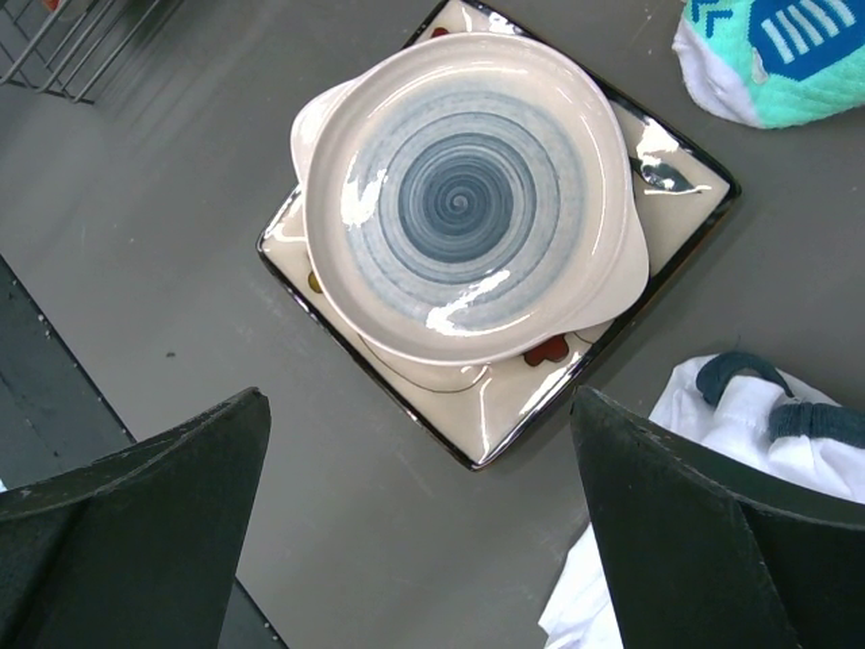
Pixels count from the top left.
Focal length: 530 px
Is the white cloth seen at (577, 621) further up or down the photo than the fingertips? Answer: In the photo, the white cloth seen at (577, 621) appears further down.
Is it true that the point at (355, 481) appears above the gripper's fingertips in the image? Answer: No.
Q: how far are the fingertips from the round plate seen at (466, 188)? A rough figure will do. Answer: The round plate seen at (466, 188) is 19cm away.
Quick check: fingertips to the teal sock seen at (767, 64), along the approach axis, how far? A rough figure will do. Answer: 18cm from the fingertips.
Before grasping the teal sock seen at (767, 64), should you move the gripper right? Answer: yes
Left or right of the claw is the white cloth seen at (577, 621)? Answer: The white cloth seen at (577, 621)? right.
